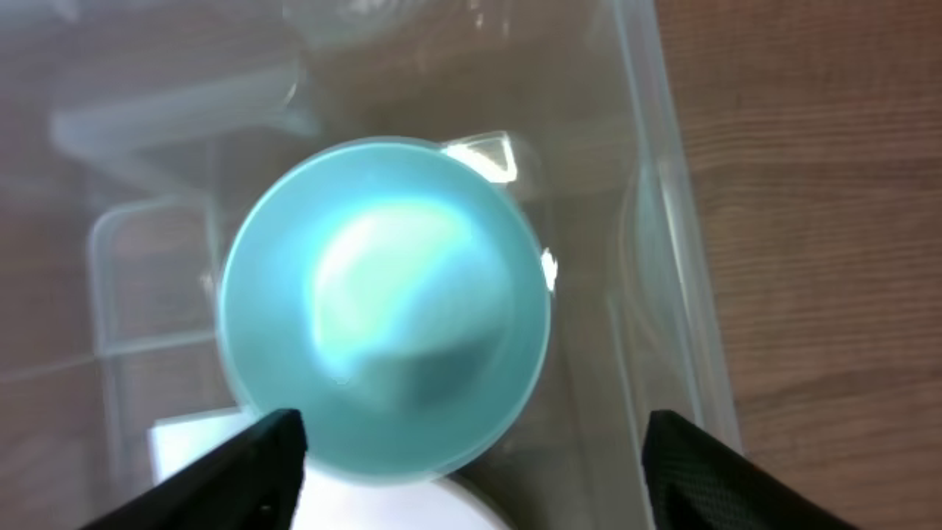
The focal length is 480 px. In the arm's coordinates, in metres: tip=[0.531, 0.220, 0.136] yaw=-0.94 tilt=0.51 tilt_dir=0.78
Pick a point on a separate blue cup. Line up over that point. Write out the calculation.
Separate blue cup: pixel (384, 317)
Spot straight below the gripper: (487, 366)
Error right in the image: about -0.046 m
Error up in the image: about 0.019 m
Image right, in the arm's axes = (cos(yaw), sin(yaw)) = (cos(-0.94), sin(-0.94)) = (0.590, -0.808)
Image up, in the arm's axes = (-sin(yaw), cos(yaw)) = (0.808, 0.590)
Move = error right * image right + error up * image up = -0.046 * (0.590, -0.808) + 0.019 * (0.808, 0.590) = (-0.012, 0.048) m
New position = tip + move = (0.531, 0.220) + (-0.012, 0.048) = (0.519, 0.268) m
Length of the move = sqrt((-0.012)^2 + 0.048^2) = 0.049 m
Lined up to begin with (within 0.02 m)? 0.049 >= 0.02, so no
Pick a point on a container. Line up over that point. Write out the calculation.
Container: pixel (171, 97)
Spot straight below the gripper: (487, 366)
Error right in the image: about -0.177 m
Error up in the image: about 0.137 m
Image right, in the arm's axes = (cos(yaw), sin(yaw)) = (cos(-0.94), sin(-0.94)) = (0.590, -0.808)
Image up, in the arm's axes = (-sin(yaw), cos(yaw)) = (0.808, 0.590)
Move = error right * image right + error up * image up = -0.177 * (0.590, -0.808) + 0.137 * (0.808, 0.590) = (0.006, 0.224) m
New position = tip + move = (0.531, 0.220) + (0.006, 0.224) = (0.537, 0.444) m
Length of the move = sqrt(0.006^2 + 0.224^2) = 0.224 m
Lined up to begin with (within 0.02 m)? 0.224 >= 0.02, so no
